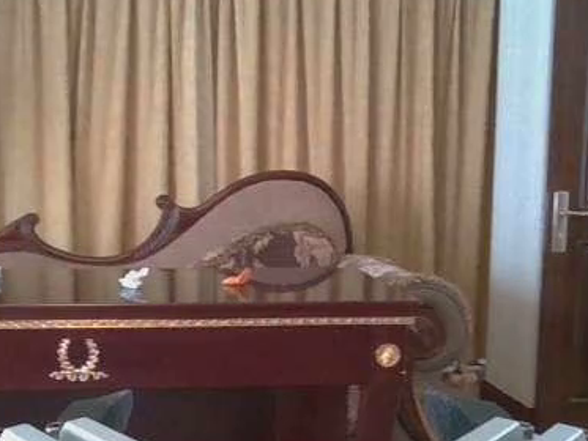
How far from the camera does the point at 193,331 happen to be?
3.425 feet

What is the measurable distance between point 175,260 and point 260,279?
1.340 metres

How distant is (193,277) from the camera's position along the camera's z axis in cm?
128.8

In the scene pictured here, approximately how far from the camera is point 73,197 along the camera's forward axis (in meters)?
3.054

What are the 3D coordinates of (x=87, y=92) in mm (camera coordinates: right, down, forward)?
(-1037, -646, 3078)

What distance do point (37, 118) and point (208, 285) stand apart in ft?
7.340

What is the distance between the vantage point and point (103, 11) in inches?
120.80

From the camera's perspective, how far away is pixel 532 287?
8.591 ft

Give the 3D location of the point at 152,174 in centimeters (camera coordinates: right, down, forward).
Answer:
(-72.0, -23.6, 311.6)

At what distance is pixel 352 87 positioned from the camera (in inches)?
130.05

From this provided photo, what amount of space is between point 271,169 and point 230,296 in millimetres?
2185

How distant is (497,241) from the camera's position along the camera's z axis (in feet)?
9.689

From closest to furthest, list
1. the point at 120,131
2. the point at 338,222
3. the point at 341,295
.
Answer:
the point at 341,295 < the point at 338,222 < the point at 120,131

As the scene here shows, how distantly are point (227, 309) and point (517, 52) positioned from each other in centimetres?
225.0

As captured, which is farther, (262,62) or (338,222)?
(262,62)

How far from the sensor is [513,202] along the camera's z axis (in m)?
2.821

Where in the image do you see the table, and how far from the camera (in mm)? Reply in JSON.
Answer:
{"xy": [148, 328], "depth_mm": 1033}

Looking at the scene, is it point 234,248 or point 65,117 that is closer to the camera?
point 234,248
